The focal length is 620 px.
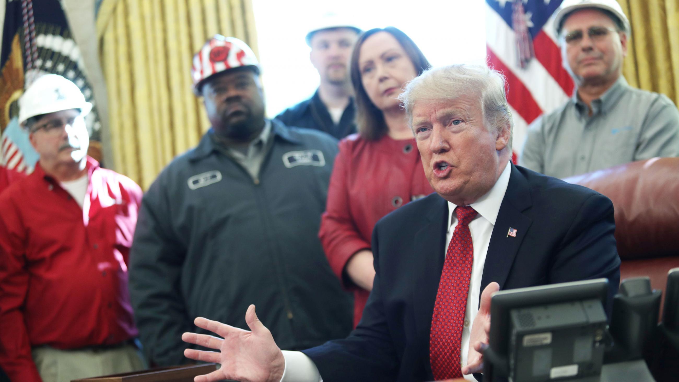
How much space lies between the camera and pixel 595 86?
8.86ft

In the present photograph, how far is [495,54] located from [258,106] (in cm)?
171

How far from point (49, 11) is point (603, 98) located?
10.5ft

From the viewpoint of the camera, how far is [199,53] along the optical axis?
9.96 ft

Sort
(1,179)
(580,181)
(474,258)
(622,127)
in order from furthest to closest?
(1,179)
(622,127)
(580,181)
(474,258)

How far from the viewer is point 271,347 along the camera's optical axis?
1623 millimetres

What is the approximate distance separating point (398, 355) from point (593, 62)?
5.24 ft

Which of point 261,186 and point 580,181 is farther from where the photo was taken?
point 261,186

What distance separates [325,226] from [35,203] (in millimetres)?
1386

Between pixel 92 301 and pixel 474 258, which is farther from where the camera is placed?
pixel 92 301

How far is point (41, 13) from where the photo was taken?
3.77 m

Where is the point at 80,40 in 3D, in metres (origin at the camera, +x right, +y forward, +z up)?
(-1.69, 4.03, 0.98)

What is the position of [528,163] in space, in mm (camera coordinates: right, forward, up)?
(850, 2779, 125)

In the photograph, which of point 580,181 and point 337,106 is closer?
point 580,181

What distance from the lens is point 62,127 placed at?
9.52 ft

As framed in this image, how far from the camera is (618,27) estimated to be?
8.82ft

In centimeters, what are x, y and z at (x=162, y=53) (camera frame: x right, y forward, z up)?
(-116, 404, 89)

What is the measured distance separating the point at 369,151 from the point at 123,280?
1334 millimetres

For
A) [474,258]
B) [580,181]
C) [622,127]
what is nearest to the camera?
[474,258]

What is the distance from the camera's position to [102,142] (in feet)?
13.3

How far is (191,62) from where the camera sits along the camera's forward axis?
13.3 ft

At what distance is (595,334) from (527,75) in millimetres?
3046

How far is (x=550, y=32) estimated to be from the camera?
3809 millimetres
